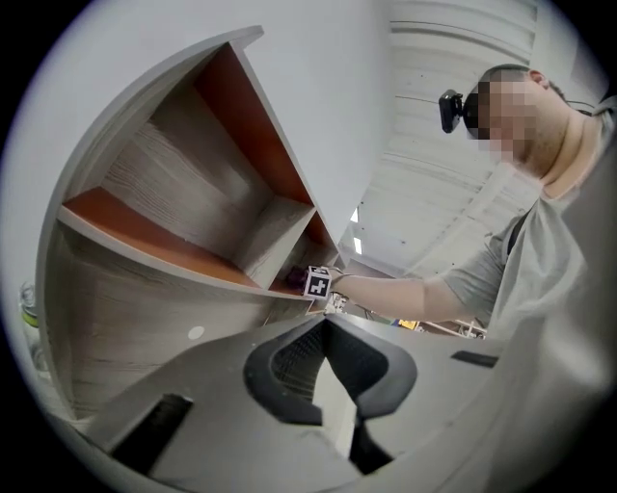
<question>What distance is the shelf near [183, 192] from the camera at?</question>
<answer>18.9 centimeters.</answer>
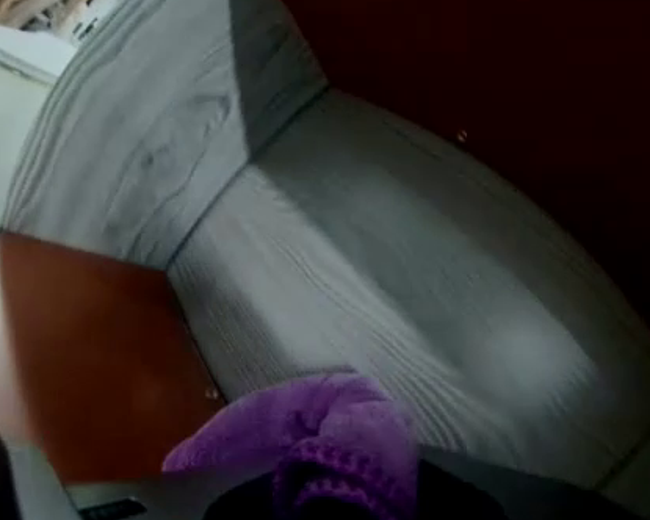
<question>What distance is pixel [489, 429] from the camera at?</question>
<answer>6.8 centimeters.</answer>
